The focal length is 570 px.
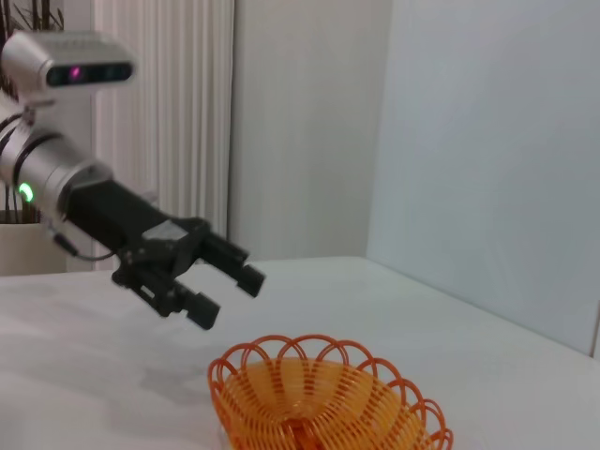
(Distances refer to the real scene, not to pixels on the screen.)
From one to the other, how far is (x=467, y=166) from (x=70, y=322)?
51.1cm

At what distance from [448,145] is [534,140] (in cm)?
13.7

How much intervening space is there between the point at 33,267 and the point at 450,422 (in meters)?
1.698

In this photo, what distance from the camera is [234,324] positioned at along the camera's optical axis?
0.598 m

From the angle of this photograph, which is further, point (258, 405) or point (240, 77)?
point (240, 77)

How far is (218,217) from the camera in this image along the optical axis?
6.196 feet

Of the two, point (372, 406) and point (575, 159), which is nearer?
point (372, 406)

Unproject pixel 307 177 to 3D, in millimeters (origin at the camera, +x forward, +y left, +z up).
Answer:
(1404, -4, 120)

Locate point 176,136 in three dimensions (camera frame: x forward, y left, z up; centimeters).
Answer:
(174.4, 39.7, 27.5)

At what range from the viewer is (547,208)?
0.647m

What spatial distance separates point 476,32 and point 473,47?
1.8cm

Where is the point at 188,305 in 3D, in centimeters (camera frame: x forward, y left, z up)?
(36.3, 7.5, -5.1)

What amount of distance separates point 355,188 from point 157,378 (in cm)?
79.5

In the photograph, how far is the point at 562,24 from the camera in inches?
24.53

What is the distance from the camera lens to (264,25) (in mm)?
1585

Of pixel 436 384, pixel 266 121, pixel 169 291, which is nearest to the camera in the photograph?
pixel 169 291

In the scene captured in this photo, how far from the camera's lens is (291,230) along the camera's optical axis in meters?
1.509

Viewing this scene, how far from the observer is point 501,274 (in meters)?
0.702

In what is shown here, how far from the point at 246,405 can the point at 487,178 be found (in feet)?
1.501

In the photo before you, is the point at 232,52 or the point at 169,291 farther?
the point at 232,52

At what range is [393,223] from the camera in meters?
0.893

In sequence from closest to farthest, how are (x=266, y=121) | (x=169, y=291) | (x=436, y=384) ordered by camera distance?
1. (x=169, y=291)
2. (x=436, y=384)
3. (x=266, y=121)

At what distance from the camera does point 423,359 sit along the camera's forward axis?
548mm
